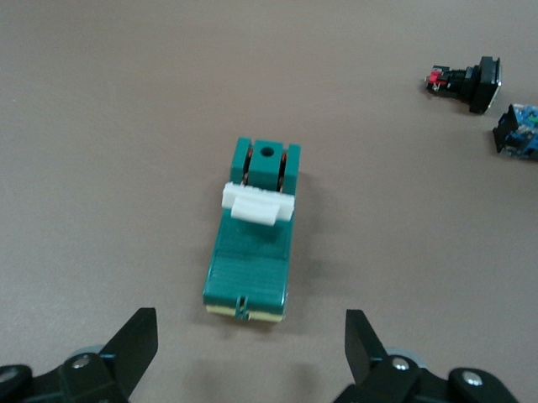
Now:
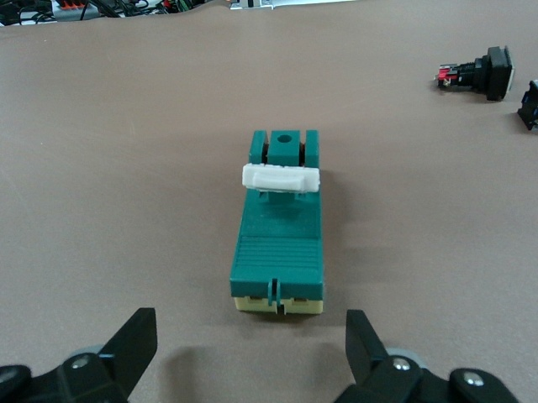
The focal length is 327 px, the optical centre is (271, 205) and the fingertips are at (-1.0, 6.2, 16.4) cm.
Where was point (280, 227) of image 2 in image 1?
[253, 244]
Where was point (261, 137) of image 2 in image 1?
[244, 146]
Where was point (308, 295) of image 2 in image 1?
[270, 311]
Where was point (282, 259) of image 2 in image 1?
[251, 278]
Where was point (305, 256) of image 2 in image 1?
[272, 277]
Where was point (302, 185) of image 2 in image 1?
[276, 217]
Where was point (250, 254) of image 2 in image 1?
[224, 270]
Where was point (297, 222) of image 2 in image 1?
[268, 241]
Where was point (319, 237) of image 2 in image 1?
[286, 258]
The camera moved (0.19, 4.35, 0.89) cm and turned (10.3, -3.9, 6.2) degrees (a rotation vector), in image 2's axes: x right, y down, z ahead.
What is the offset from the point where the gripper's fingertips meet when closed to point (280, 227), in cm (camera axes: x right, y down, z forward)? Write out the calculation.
In image 1: (253, 244)
Lens distortion: small
With the camera's turn undone = (253, 244) rotated by (-10.3, 3.9, -6.2) degrees = (283, 306)
Shift in y = 306 - 227 = 79 px
Pixels from centre = 306 - 205 = 101 px
Depth = (focal length × move down - pixels from centre × move ahead) / shift = (327 × 4.35 - 101 × 0.89) / 79 = (1422.45 - 89.89) / 79 = 1332.56 / 79 = 16.9 cm
Right of the camera = (x - centre x) × depth / focal length = (280 - 271) × 16.9 / 327 = 0.5 cm
Down from the camera = (y - centre y) × depth / focal length = (227 - 205) × 16.9 / 327 = 1.1 cm
From the fingertips = (right, down, depth) - fingertips = (0.5, 1.1, 16.9) - (-1.0, 6.2, 16.4) = (1.5, -5.1, 0.5) cm
Is that point where the fingertips would close? no
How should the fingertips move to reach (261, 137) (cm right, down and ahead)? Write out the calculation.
In image 1: (244, 146)
Lens distortion: small
With the camera's turn undone = (244, 146) rotated by (-10.3, 3.9, -6.2) degrees = (264, 207)
Shift in y = 207 - 137 = 70 px
Pixels from centre = 207 - 205 = 2 px
Depth = (focal length × move down - pixels from centre × move ahead) / shift = (327 × 4.35 - 2 × 0.89) / 70 = (1422.45 - 1.78) / 70 = 1420.67 / 70 = 20.3 cm
Right of the camera = (x - centre x) × depth / focal length = (261 - 271) × 20.3 / 327 = -0.6 cm
Down from the camera = (y - centre y) × depth / focal length = (137 - 205) × 20.3 / 327 = -4.2 cm
From the fingertips = (right, down, depth) - fingertips = (-0.6, -4.2, 20.3) - (-1.0, 6.2, 16.4) = (0.4, -10.4, 3.9) cm
Is that point where the fingertips would close? no
